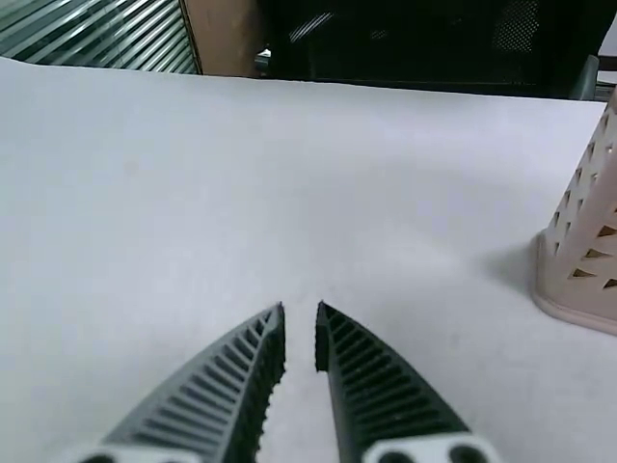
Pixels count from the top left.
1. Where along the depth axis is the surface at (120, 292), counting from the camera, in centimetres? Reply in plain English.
Judging by eye, the surface at (120, 292) is 28.9 cm from the camera.
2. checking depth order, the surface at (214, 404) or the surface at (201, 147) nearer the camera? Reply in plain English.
From the camera's viewpoint, the closer of the surface at (214, 404) and the surface at (201, 147) is the surface at (214, 404).
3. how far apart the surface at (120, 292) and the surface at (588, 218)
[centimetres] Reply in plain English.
The real-world distance between the surface at (120, 292) and the surface at (588, 218) is approximately 27.7 cm.
